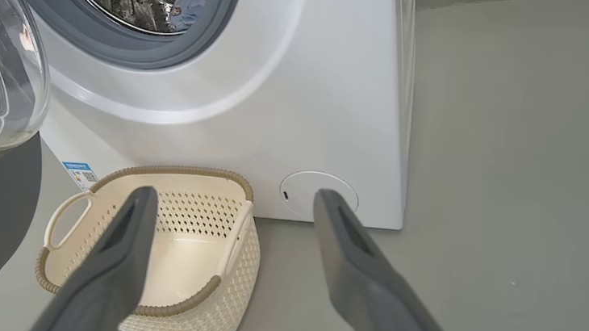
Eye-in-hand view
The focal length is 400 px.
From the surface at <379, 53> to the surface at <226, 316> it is 0.314 metres.
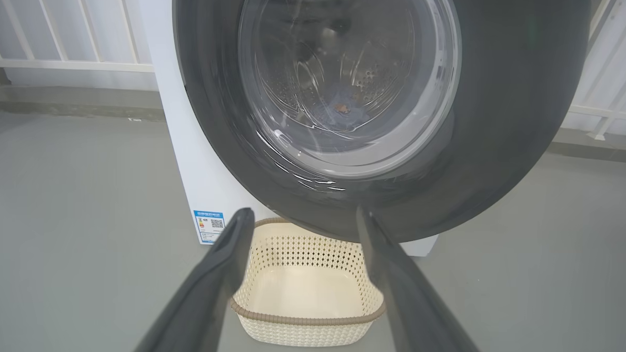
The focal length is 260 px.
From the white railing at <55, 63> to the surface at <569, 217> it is 1.972 metres.
